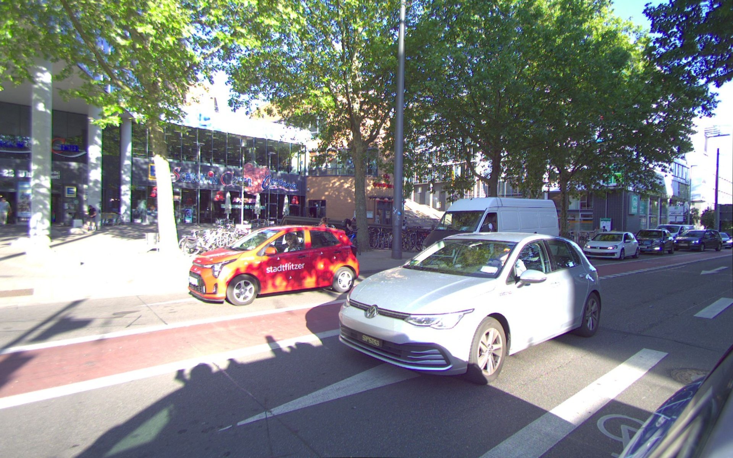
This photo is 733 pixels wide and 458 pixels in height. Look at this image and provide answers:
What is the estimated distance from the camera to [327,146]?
2712cm

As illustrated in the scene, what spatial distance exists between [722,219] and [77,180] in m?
72.6

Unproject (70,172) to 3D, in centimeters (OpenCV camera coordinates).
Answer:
(-2197, -377, 2858)

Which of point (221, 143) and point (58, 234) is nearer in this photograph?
point (58, 234)

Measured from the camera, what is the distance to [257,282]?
7271 mm

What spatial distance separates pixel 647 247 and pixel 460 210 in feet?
60.5

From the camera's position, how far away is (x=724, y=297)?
27.0ft

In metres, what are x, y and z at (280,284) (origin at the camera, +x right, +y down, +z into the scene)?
(-1.63, 1.16, 7.60)

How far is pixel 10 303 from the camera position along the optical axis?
6.81m

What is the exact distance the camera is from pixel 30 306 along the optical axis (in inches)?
262

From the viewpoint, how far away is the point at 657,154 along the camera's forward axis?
84.8 ft

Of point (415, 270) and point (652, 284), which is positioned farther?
point (652, 284)

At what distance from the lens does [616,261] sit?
685 inches

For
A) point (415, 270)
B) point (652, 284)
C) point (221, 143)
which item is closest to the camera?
point (415, 270)

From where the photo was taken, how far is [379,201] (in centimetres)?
5220

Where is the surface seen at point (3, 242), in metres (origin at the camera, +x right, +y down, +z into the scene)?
(-17.10, 0.81, 18.10)

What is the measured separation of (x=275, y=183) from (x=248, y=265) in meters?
38.1

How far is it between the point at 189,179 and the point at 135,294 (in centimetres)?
3376

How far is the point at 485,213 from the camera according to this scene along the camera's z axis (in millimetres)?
11833

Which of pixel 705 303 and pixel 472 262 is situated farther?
pixel 705 303

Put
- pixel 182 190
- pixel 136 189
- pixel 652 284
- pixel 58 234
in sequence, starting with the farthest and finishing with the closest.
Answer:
pixel 182 190
pixel 136 189
pixel 58 234
pixel 652 284

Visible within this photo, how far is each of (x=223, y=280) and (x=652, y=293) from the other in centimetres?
934

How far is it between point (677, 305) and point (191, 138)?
4704 cm
